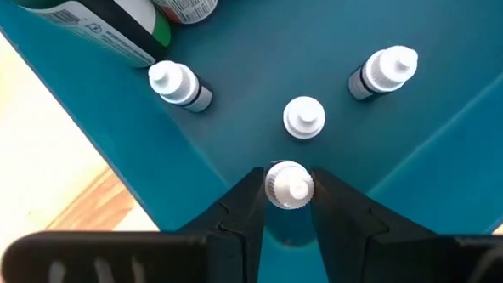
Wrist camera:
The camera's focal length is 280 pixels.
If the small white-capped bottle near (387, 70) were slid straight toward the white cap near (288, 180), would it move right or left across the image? left
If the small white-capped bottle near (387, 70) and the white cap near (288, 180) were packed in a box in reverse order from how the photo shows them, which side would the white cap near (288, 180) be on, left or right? right
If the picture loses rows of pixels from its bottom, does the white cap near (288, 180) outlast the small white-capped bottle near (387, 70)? no
